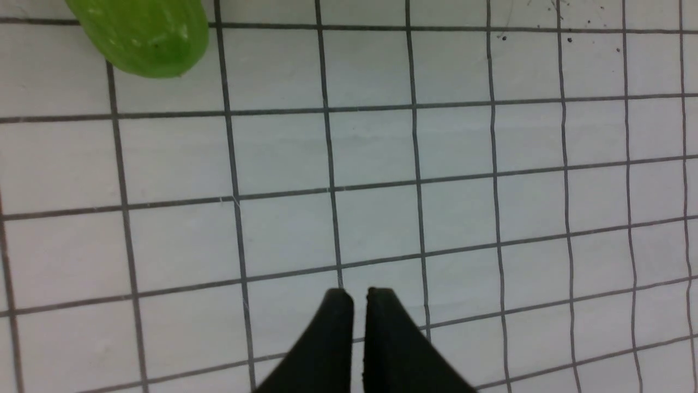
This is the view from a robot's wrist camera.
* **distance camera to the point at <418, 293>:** 262 mm.
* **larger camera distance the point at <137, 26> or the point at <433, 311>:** The point at <433, 311>.
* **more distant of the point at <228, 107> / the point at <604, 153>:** The point at <604, 153>.
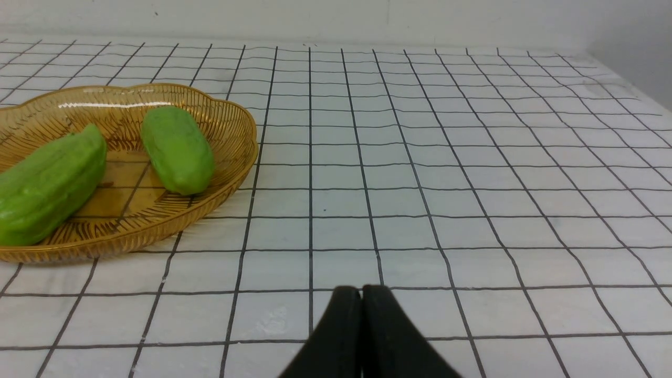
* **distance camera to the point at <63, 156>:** 355 mm.
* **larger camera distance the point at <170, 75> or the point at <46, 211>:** The point at <170, 75>.
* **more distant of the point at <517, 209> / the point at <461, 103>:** The point at <461, 103>.
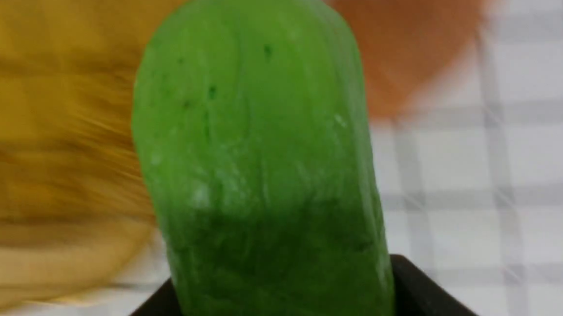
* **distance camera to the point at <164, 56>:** 82 mm.
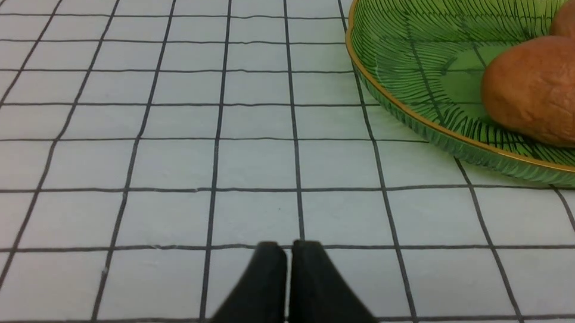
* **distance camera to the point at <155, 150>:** 312 mm.
